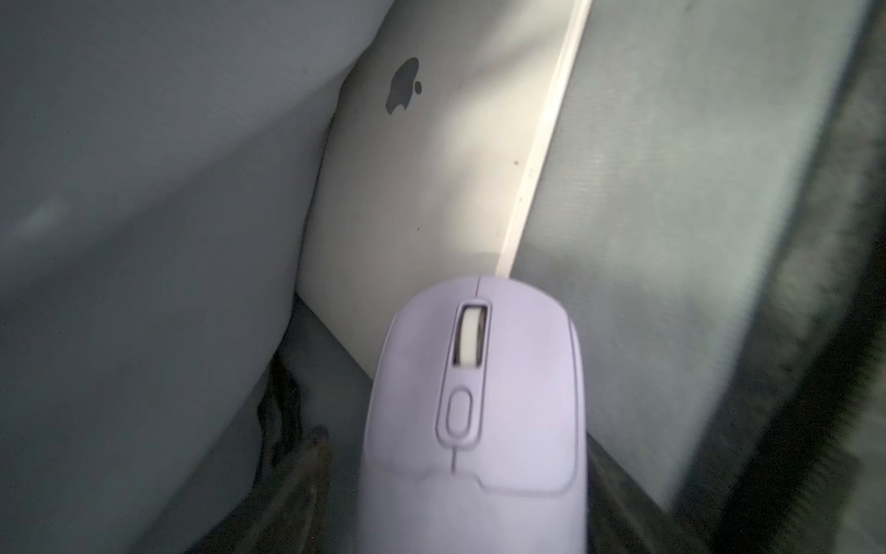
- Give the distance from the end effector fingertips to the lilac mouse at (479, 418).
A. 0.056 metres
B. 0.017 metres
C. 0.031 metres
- C
